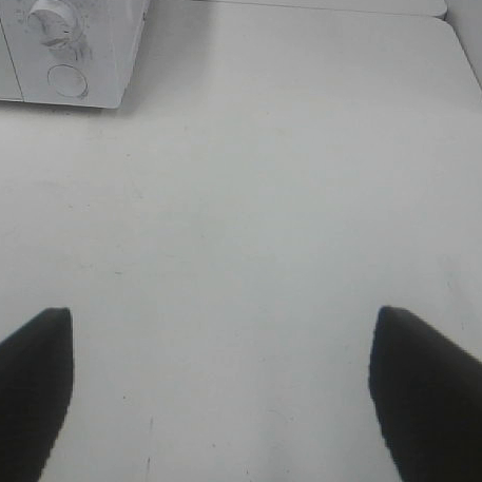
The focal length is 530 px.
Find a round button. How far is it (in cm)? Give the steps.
Pixel: (66, 78)
Opposite edges: (49, 81), (85, 81)
Apparent span = 85 − 49 = 36 px
True span ≈ 3.4 cm
Distance = focal length × true span / apparent span = 530 × 3.4 / 36 = 50.1 cm
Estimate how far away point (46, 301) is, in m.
0.394
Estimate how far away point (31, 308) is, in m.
0.390
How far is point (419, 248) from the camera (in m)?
0.447
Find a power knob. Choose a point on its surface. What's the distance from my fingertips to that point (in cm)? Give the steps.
Where the fingertips would meet: pixel (225, 345), depth ≈ 12.0 cm
Power knob: pixel (52, 18), depth ≈ 42.4 cm
Ahead = object depth − fingertip depth = 42.4 − 12.0 = 30.4 cm
Right of the fingertips ≈ -13.8 cm
Down from the fingertips ≈ -18.3 cm
Total distance = √(ahead² + right² + down²) = √(30.4² + (-13.8)² + (-18.3)²) = 38.1 cm
